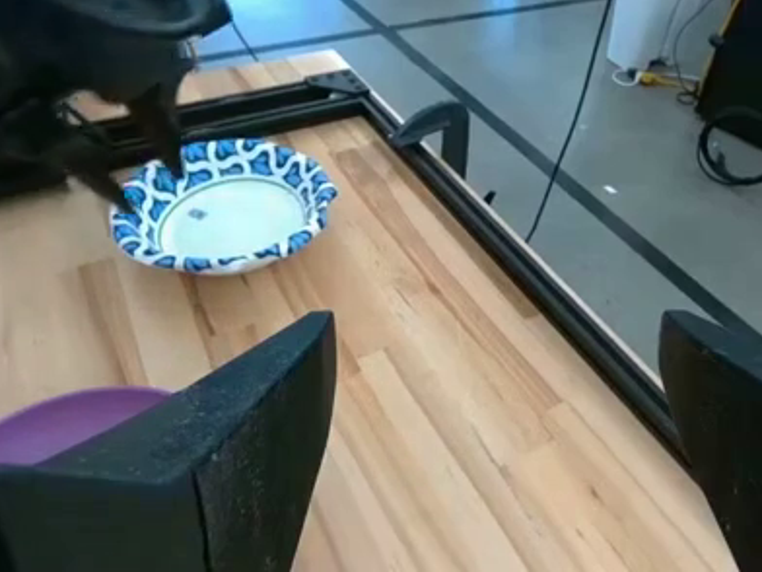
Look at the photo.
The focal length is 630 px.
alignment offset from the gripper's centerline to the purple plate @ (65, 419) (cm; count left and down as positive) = 25.9, 20.6
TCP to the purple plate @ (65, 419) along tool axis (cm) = 24.1
